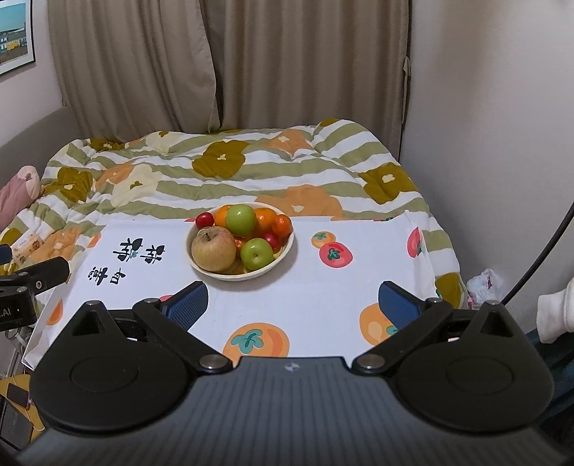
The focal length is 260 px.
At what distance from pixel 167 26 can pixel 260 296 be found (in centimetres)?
137.8

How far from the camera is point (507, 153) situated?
2.000 feet

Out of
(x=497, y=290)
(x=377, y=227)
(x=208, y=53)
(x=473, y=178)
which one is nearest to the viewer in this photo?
(x=377, y=227)

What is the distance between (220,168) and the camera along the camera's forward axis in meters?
1.059

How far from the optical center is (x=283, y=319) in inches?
14.65

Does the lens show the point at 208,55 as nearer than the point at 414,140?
Yes

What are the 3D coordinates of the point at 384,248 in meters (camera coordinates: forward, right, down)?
(0.475, 0.176, 0.054)

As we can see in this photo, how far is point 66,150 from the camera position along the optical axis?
1056mm

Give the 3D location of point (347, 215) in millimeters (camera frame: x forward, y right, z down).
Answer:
(820, 178, -13)

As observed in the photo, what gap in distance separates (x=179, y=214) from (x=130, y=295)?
0.523 meters

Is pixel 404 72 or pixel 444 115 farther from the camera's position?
pixel 404 72

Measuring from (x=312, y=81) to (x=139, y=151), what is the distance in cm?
104.3

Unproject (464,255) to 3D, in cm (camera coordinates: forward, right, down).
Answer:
(88.9, 68.8, 13.8)

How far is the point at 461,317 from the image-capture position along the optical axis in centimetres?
7.5

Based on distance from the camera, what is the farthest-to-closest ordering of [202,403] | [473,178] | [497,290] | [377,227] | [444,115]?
[444,115] > [473,178] > [497,290] > [377,227] > [202,403]

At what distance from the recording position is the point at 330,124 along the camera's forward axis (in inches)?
48.68

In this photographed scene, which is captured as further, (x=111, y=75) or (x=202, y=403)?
(x=111, y=75)

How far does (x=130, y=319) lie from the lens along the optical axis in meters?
0.075

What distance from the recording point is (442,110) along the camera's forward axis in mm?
958

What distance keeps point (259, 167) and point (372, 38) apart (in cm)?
94.5

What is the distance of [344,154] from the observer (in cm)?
113.4

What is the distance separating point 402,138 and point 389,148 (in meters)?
0.105

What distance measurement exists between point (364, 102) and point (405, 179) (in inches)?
27.04
